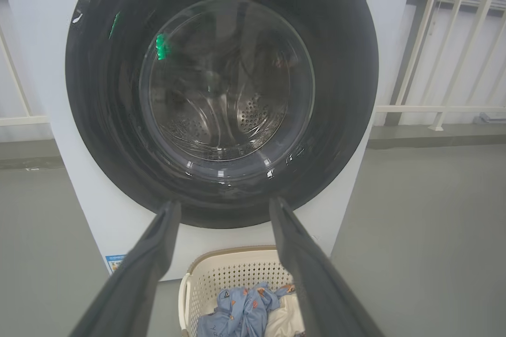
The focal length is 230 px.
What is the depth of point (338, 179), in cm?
51.9
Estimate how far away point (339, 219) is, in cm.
58.7
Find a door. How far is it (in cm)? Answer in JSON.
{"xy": [222, 205], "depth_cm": 46.2}
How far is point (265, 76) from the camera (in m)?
0.411
